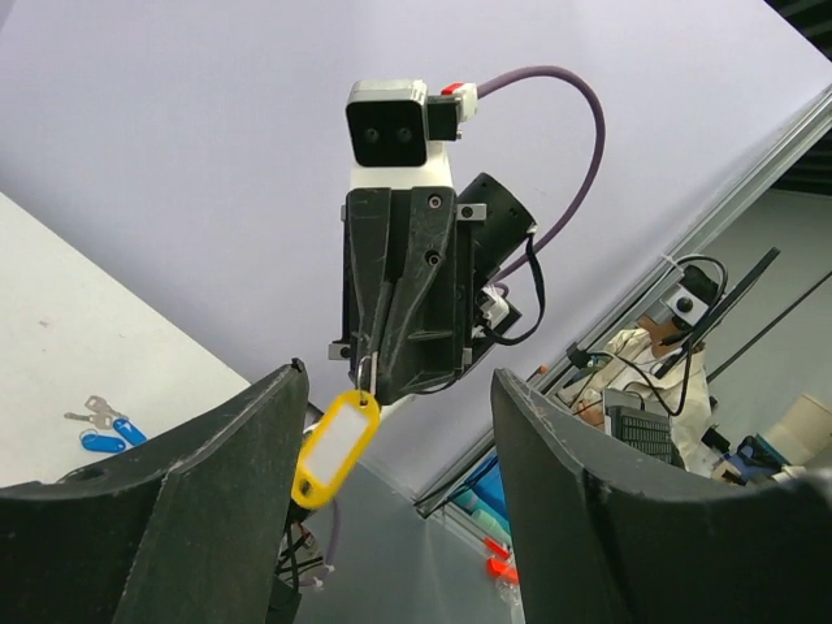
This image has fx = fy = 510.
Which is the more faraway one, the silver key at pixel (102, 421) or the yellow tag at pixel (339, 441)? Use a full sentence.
Comparing the yellow tag at pixel (339, 441) and the silver key at pixel (102, 421), the more distant object is the silver key.

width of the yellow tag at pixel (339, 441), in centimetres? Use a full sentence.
The yellow tag at pixel (339, 441) measures 2.0 centimetres across.

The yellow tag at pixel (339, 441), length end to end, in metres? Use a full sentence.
The longest measurement of the yellow tag at pixel (339, 441) is around 0.047 metres.

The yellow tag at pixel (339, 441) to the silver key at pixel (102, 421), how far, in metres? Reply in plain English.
Straight-line distance, the yellow tag at pixel (339, 441) to the silver key at pixel (102, 421): 0.560 metres.

